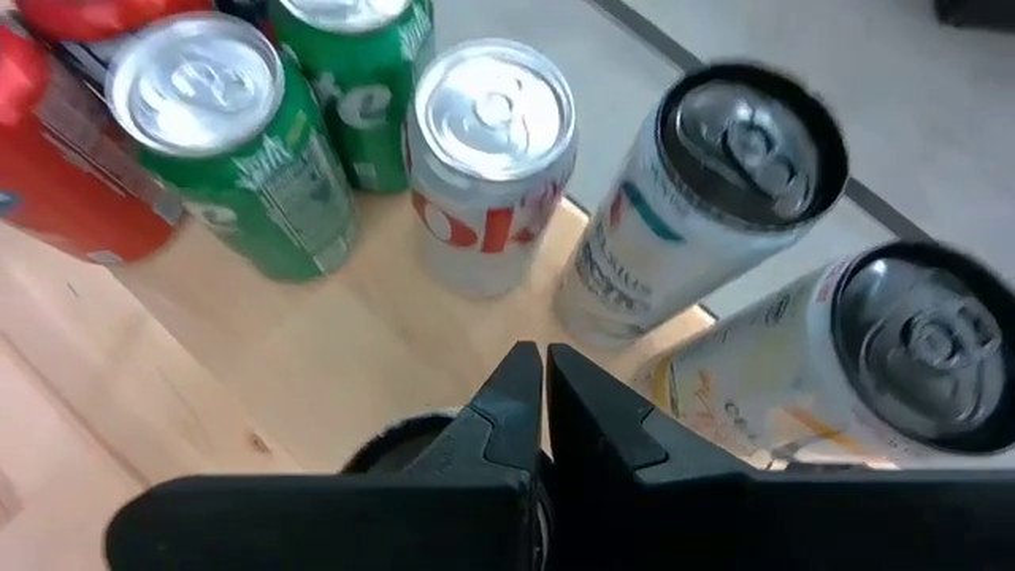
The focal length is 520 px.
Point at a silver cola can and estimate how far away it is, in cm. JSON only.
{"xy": [492, 137], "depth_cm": 17.3}
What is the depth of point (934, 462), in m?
0.123
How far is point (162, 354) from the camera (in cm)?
39.7
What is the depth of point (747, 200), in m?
0.135
